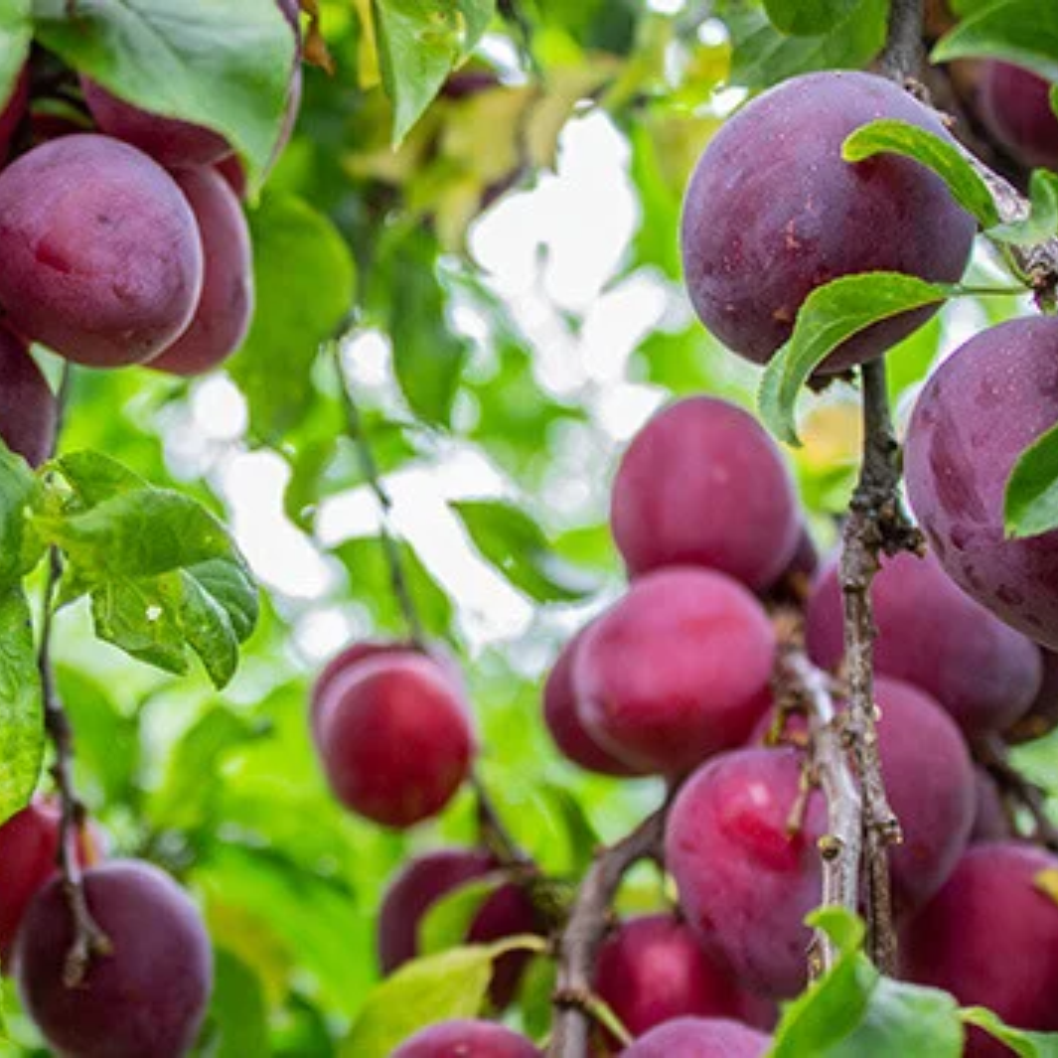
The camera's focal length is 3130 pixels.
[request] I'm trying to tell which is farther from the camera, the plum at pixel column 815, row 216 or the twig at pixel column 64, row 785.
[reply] the twig
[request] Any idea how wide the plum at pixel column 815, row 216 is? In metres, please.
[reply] about 0.043 metres
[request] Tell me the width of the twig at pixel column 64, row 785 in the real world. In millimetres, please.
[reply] about 4 millimetres
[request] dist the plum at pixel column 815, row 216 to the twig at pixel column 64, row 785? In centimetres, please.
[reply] about 20.3 centimetres
